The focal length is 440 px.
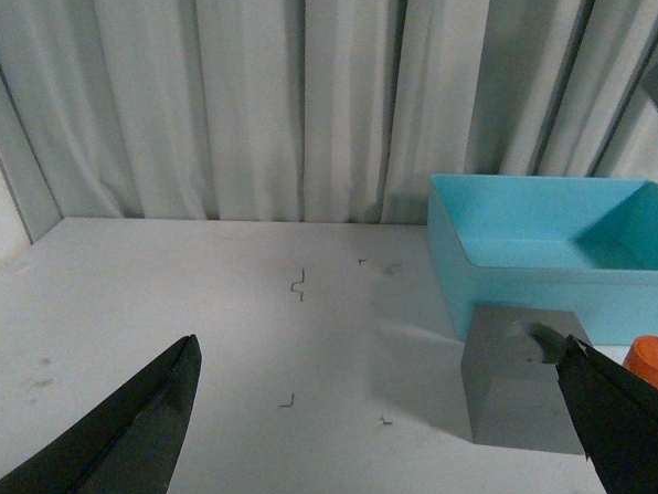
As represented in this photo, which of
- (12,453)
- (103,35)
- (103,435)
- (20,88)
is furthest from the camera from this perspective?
(20,88)

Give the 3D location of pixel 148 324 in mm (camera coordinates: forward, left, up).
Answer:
(494, 202, -87)

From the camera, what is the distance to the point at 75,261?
23.51 inches

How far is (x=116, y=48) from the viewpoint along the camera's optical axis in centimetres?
53.7

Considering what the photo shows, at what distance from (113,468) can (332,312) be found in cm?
45.1

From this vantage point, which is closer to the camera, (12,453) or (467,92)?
(12,453)

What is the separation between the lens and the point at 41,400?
40.2 cm

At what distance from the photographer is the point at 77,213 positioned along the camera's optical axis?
685 millimetres

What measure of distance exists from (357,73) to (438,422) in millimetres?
422

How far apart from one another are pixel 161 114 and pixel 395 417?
47.6 centimetres

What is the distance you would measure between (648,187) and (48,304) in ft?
2.602

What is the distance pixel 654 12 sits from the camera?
0.515 meters

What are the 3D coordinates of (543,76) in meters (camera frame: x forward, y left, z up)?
(0.565, -0.278, 0.220)

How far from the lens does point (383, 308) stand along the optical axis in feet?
1.709

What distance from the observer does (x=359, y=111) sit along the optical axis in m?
0.592

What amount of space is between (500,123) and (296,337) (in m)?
0.411

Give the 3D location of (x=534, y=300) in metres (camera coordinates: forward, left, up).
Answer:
(0.431, -0.203, -0.052)

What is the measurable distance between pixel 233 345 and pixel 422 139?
0.366 metres

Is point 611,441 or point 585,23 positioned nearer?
point 611,441

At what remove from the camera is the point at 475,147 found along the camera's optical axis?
62.9cm

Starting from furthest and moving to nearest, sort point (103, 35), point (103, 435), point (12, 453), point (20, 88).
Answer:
point (20, 88), point (103, 35), point (12, 453), point (103, 435)

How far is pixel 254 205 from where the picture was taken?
67.8 centimetres

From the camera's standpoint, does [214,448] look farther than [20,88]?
No
